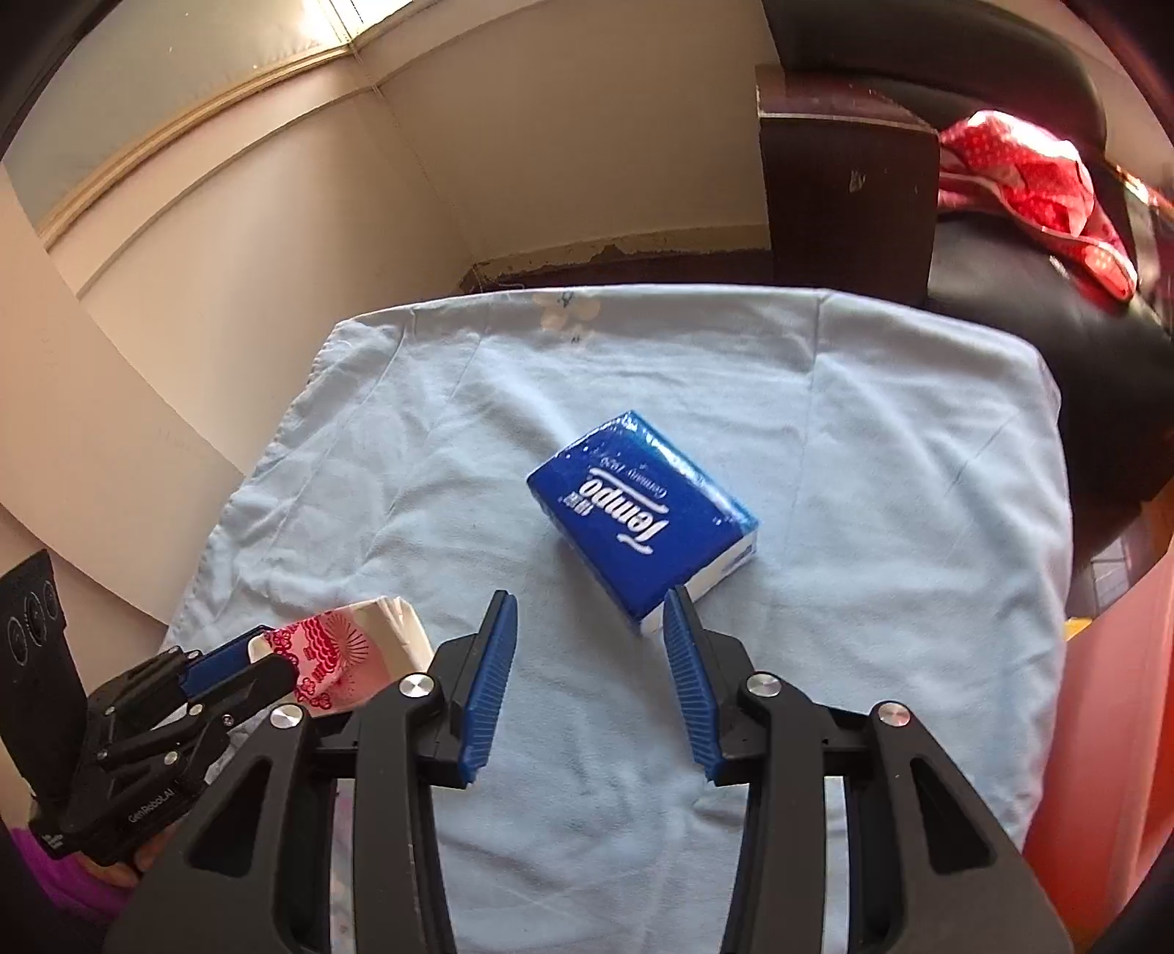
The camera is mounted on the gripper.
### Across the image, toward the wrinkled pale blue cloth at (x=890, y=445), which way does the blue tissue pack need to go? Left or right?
right

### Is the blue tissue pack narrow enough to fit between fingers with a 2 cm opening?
no

